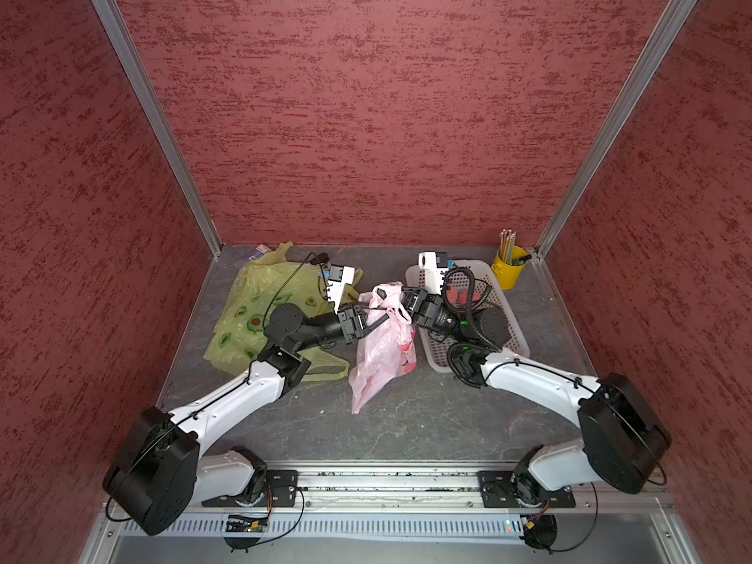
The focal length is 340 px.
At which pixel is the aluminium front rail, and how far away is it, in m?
(338, 489), 0.769 m
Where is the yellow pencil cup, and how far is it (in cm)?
(509, 276), 108.4 cm
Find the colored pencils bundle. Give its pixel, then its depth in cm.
(507, 237), 102.2 cm
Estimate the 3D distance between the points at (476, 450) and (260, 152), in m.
0.975
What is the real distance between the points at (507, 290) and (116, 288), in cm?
107.9
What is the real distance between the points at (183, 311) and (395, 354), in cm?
74.5
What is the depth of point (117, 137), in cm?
76.7
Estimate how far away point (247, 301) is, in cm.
100.4
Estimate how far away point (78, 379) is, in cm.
66.7
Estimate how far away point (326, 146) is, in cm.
95.3
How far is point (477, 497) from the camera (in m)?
0.749
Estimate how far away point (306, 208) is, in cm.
113.8
